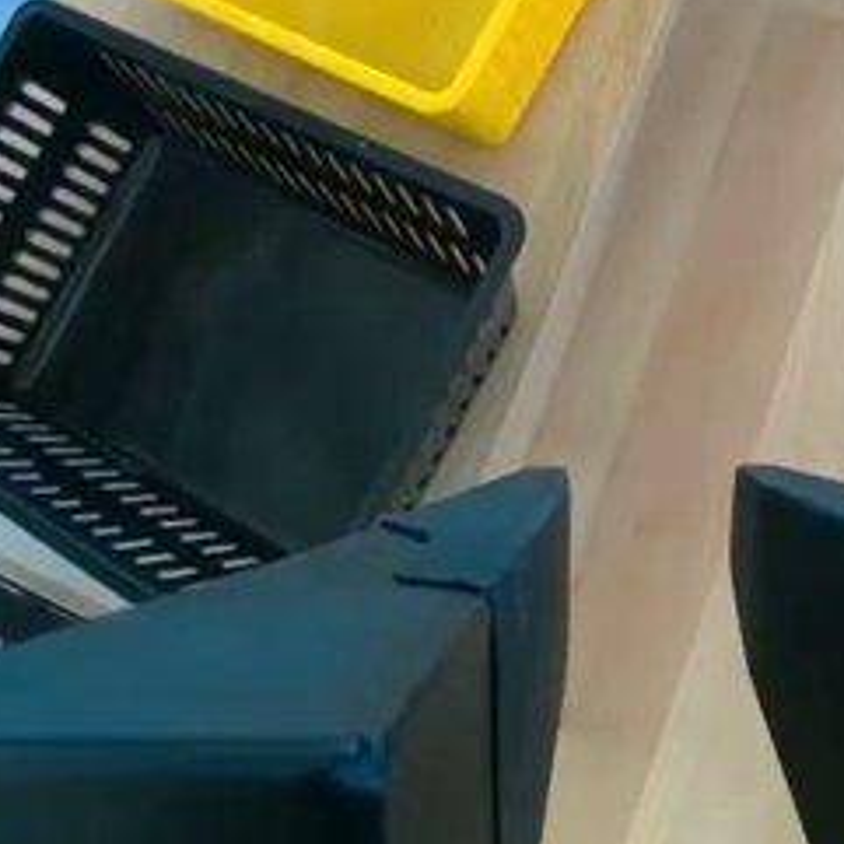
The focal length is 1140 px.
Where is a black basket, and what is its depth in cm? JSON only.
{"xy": [169, 330], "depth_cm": 32.4}
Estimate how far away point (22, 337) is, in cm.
32.9
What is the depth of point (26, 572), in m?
0.292
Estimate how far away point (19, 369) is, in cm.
33.1
